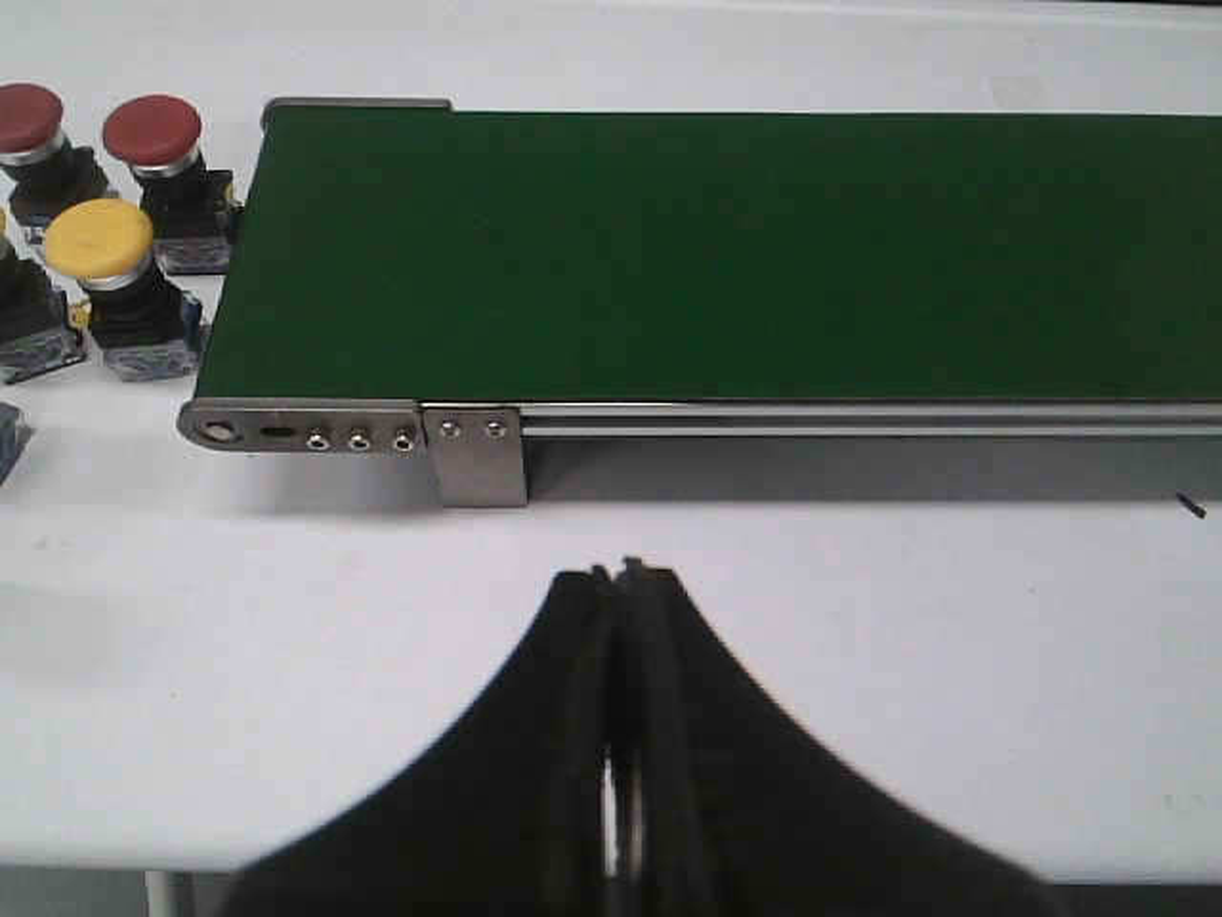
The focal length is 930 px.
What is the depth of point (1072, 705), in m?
0.338
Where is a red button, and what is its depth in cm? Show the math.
Pixel: (149, 128)
Edges: (104, 130), (199, 130)
Size in pixels = 199 - 104 = 95 px
True size ≈ 3.7 cm
Depth = focal length · true size / size in pixels = 930 · 3.7 / 95 = 36.2 cm
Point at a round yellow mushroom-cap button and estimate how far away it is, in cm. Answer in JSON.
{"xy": [100, 239], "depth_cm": 34.6}
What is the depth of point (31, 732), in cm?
32.3
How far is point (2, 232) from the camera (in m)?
0.356
